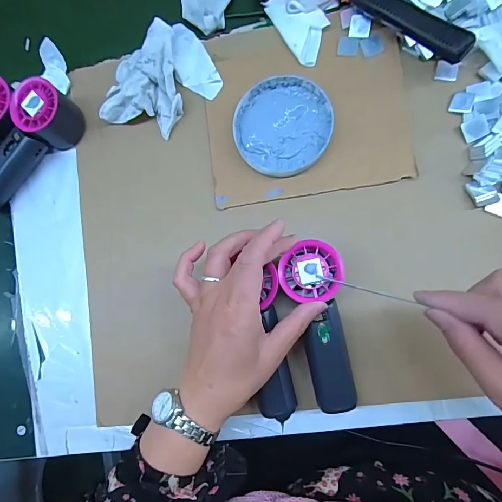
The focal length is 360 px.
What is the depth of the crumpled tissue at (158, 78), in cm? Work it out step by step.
Endpoints: (186, 26), (109, 123)
True size ~ 13.3 cm
Size in pixels = sqrt((186 - 109)**2 + (123 - 26)**2) = 124 px
Depth = focal length * true size / size in pixels = 360 * 13.3 / 124 = 38.6 cm
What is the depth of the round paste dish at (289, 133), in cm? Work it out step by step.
Endpoints: (232, 124), (334, 124)
True size ~ 10.7 cm
Size in pixels = 334 - 232 = 102 px
Depth = focal length * true size / size in pixels = 360 * 10.7 / 102 = 37.8 cm
